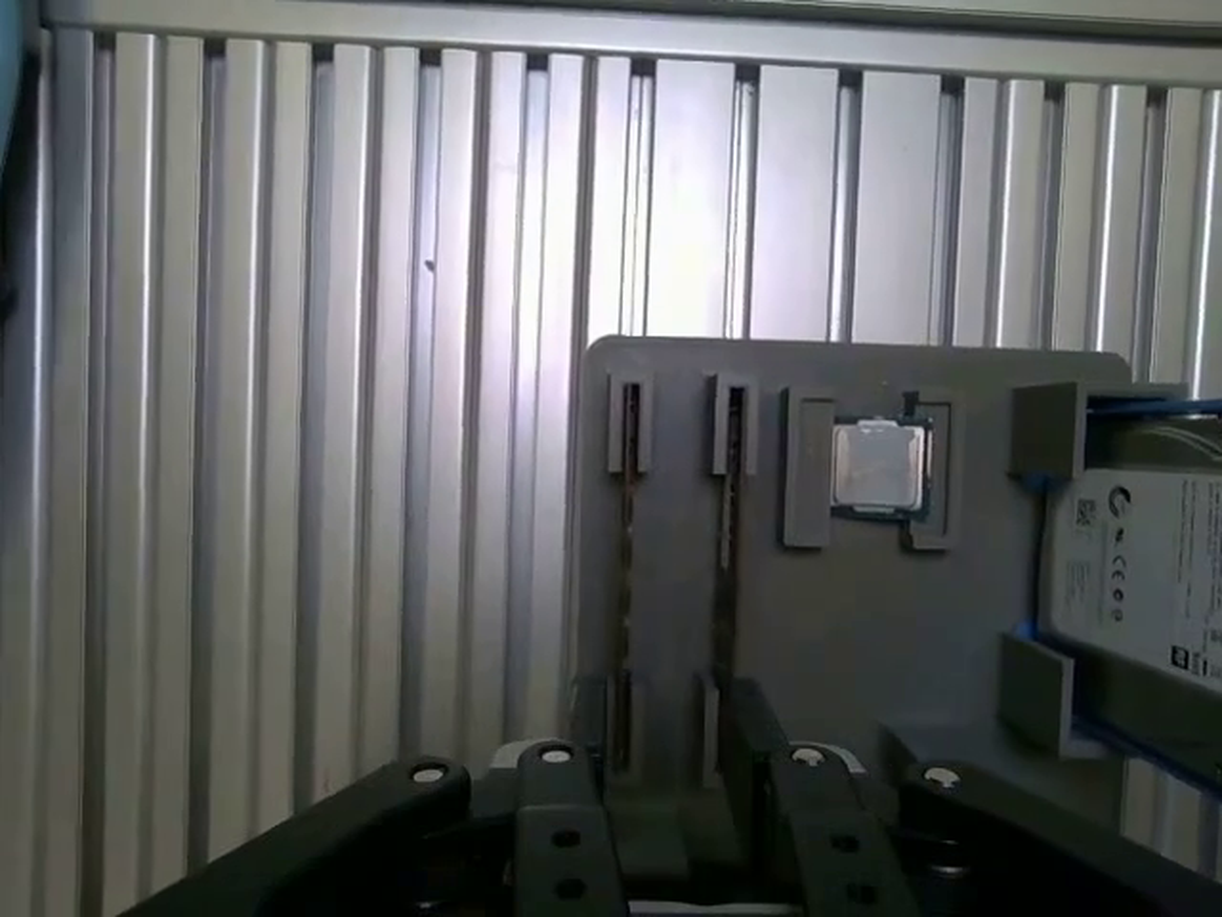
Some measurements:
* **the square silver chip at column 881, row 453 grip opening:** 3 cm
